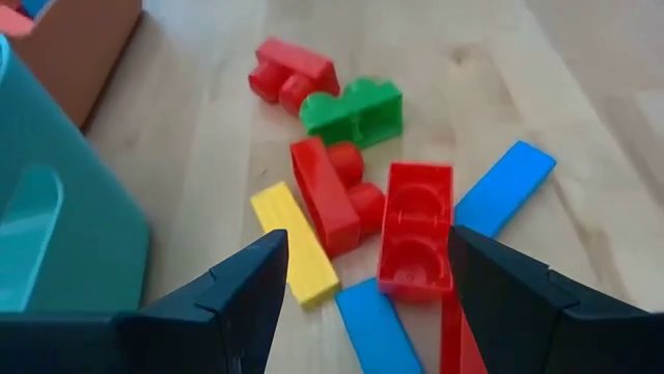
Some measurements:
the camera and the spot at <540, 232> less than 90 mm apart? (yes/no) no
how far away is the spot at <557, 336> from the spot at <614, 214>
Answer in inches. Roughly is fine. 6 in
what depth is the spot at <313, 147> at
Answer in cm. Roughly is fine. 19 cm
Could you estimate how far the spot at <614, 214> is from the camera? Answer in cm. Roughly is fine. 18 cm
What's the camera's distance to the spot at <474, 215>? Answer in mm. 176 mm
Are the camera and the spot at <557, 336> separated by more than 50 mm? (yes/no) yes
